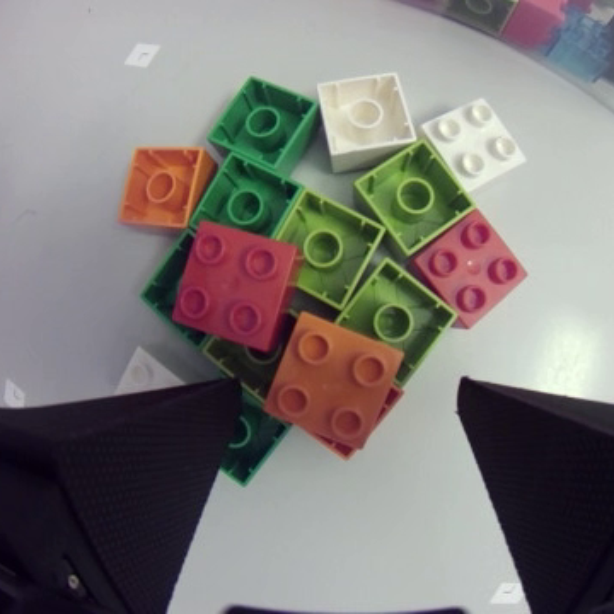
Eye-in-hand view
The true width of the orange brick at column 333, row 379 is 1.3 inches.
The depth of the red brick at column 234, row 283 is 4.2 inches.
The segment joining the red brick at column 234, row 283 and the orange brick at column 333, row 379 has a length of 1.5 inches.
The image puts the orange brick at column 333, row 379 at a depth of 4.1 inches.
